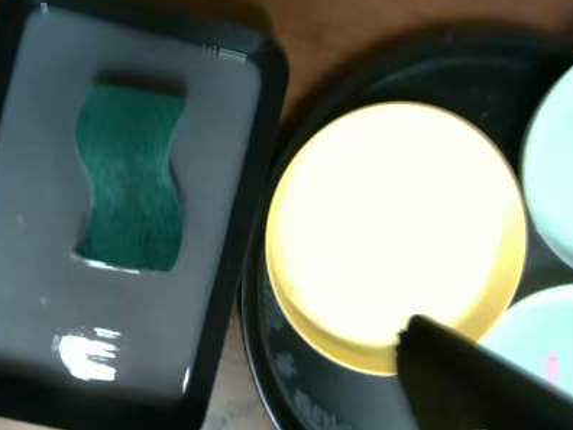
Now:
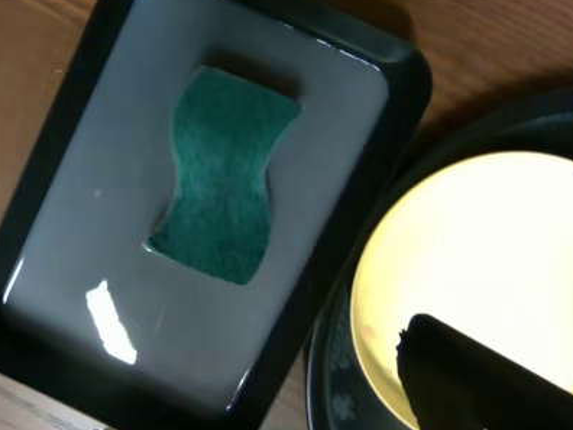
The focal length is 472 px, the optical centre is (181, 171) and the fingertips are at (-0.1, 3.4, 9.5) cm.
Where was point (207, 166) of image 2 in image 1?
[113, 171]
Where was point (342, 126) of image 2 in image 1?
[227, 113]
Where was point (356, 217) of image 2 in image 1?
[254, 189]
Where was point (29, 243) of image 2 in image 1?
out of view
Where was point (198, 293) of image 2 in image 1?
[131, 289]
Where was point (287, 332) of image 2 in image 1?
[218, 307]
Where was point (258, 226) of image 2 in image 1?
[170, 215]
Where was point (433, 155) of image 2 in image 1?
[308, 122]
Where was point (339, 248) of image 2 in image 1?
[245, 219]
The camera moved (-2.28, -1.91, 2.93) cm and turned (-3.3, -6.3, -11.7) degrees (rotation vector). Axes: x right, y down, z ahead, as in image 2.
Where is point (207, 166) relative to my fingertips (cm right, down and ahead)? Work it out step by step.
In image 1: (113, 171)
Lens distortion: small
Without the rotation = (113, 171) rotated by (3.3, 6.3, 11.7) degrees = (169, 136)
Disparity in x = 169 − 207 = -38 px
Pixels from centre = 169 − 181 = -12 px
Depth = (focal length × move right − pixels from centre × move ahead) ÷ disparity = (472 × (-2.28) − (-12) × 2.93) ÷ (-38) = (-1076.16 − (-35.16)) ÷ (-38) = -1041 ÷ (-38) = 27.4 cm
Right of the camera = (x − centre x) × depth ÷ focal length = (207 − 181) × 27.4 ÷ 472 = 1.5 cm
Down from the camera = (y − centre y) × depth ÷ focal length = (166 − 171) × 27.4 ÷ 472 = -0.3 cm
Offset = (right, down, depth) − fingertips = (1.5, -0.3, 27.4) − (-0.1, 3.4, 9.5) = (1.6, -3.7, 17.9) cm
Between the fingers? no
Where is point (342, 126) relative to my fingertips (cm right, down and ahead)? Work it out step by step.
In image 1: (227, 113)
Lens distortion: small
Without the rotation = (227, 113) rotated by (3.3, 6.3, 11.7) degrees = (294, 100)
Disparity in x = 294 − 342 = -48 px
Pixels from centre = 294 − 181 = 113 px
Depth = (focal length × move right − pixels from centre × move ahead) ÷ disparity = (472 × (-2.28) − 113 × 2.93) ÷ (-48) = (-1076.16 − 331.09) ÷ (-48) = -1407.25 ÷ (-48) = 29.3 cm
Right of the camera = (x − centre x) × depth ÷ focal length = (342 − 181) × 29.3 ÷ 472 = 10.0 cm
Down from the camera = (y − centre y) × depth ÷ focal length = (126 − 171) × 29.3 ÷ 472 = -2.8 cm
Offset = (right, down, depth) − fingertips = (10.0, -2.8, 29.3) − (-0.1, 3.4, 9.5) = (10.1, -6.2, 19.8) cm
Between the fingers? no
